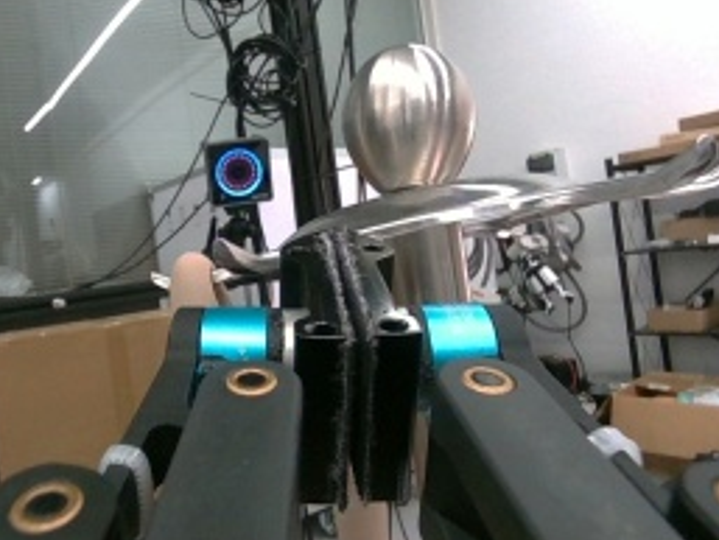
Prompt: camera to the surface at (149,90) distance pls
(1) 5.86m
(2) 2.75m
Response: 2

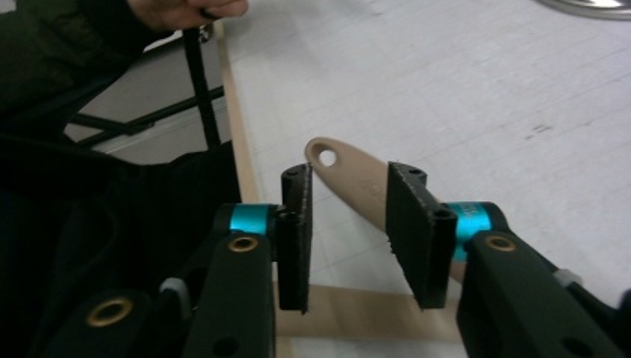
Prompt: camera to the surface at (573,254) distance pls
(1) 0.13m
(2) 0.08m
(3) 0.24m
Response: 1

